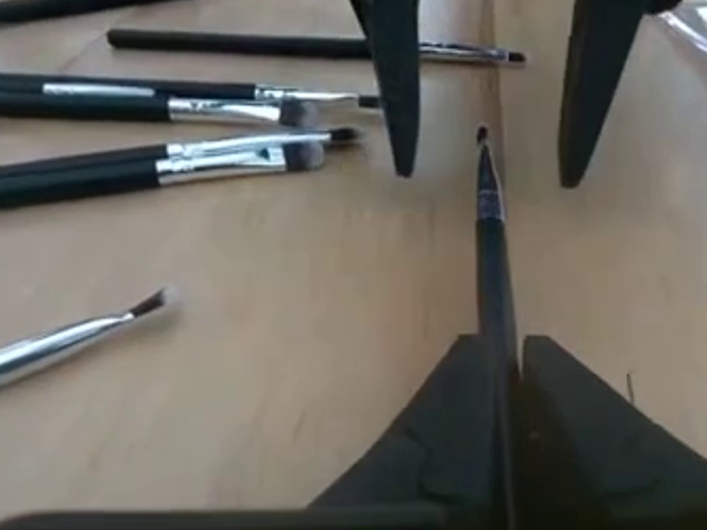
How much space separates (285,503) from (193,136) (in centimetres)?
11.8

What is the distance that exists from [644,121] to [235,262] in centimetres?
13.1

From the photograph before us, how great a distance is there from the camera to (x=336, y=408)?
118 mm

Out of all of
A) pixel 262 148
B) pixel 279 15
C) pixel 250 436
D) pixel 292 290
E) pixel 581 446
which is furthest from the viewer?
pixel 279 15

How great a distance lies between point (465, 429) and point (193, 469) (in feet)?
0.173

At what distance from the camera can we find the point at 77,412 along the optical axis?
0.119m

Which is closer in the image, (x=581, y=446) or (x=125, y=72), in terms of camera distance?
(x=581, y=446)

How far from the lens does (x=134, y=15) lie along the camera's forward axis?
0.266 m

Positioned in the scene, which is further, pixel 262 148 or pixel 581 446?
pixel 262 148

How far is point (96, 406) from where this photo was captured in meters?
0.120

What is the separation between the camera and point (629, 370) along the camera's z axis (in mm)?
122

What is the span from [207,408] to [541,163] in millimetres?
110

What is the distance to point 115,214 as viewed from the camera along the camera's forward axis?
0.163 m

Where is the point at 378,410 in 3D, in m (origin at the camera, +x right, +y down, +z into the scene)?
(0.005, 0.025, 0.117)

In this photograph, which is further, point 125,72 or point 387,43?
point 125,72

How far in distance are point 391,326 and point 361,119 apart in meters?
0.086

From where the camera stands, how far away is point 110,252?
15.2 cm

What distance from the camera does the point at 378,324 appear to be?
0.133 meters

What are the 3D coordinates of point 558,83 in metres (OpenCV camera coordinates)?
(0.068, -0.061, 0.221)

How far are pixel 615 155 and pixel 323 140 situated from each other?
8.0cm

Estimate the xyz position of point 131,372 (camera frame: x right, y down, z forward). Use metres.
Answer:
(-0.038, 0.019, 0.125)

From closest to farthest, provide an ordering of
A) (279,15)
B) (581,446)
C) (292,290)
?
1. (581,446)
2. (292,290)
3. (279,15)

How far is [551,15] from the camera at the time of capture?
0.272 meters
